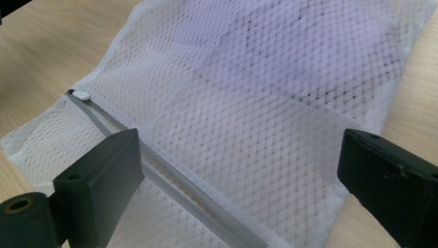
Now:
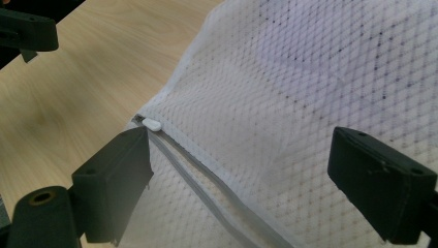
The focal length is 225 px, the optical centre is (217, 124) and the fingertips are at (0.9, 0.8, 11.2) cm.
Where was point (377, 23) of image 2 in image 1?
[240, 11]
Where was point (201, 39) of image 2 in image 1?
[127, 28]
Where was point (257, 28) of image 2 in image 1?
[171, 19]
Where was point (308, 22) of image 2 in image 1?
[208, 13]
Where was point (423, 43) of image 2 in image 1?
[267, 25]
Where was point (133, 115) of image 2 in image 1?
[66, 90]
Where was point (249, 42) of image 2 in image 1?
[165, 30]
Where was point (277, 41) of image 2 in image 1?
[186, 29]
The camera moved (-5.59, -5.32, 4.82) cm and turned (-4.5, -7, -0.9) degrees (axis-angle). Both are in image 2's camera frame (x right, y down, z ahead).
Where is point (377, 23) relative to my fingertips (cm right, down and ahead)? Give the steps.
Match in image 1: (240, 11)
Lens distortion: small
With the camera's turn undone = (240, 11) rotated by (4.5, 7, 0.9) degrees = (272, -14)
Shift in x = 272 − 377 = -105 px
Pixels from centre = 272 − 217 = 55 px
Depth = (focal length × move right − pixels from centre × move ahead) ÷ shift = (225 × (-5.59) − 55 × 4.82) ÷ (-105) = (-1257.75 − 265.1) ÷ (-105) = -1522.85 ÷ (-105) = 14.5 cm
Right of the camera = (x − centre x) × depth ÷ focal length = (377 − 217) × 14.5 ÷ 225 = 10.3 cm
Down from the camera = (y − centre y) × depth ÷ focal length = (23 − 124) × 14.5 ÷ 225 = -6.5 cm
From the fingertips = (right, down, depth) − fingertips = (10.3, -6.5, 14.5) − (0.9, 0.8, 11.2) = (9.4, -7.3, 3.3) cm
Is that point where the fingertips would close? no
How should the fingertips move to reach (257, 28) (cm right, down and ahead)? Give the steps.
Match in image 1: (171, 19)
Lens distortion: small
With the camera's turn undone = (171, 19) rotated by (4.5, 7, 0.9) degrees = (200, -2)
Shift in x = 200 − 257 = -57 px
Pixels from centre = 200 − 217 = -17 px
Depth = (focal length × move right − pixels from centre × move ahead) ÷ shift = (225 × (-5.59) − (-17) × 4.82) ÷ (-57) = (-1257.75 − (-81.94)) ÷ (-57) = -1175.81 ÷ (-57) = 20.6 cm
Right of the camera = (x − centre x) × depth ÷ focal length = (257 − 217) × 20.6 ÷ 225 = 3.7 cm
Down from the camera = (y − centre y) × depth ÷ focal length = (28 − 124) × 20.6 ÷ 225 = -8.8 cm
From the fingertips = (right, down, depth) − fingertips = (3.7, -8.8, 20.6) − (0.9, 0.8, 11.2) = (2.8, -9.6, 9.4) cm
Is that point where the fingertips would close? no
